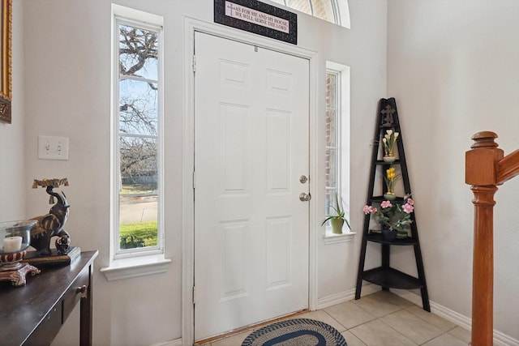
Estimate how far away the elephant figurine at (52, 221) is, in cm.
97.8
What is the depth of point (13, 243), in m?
0.794
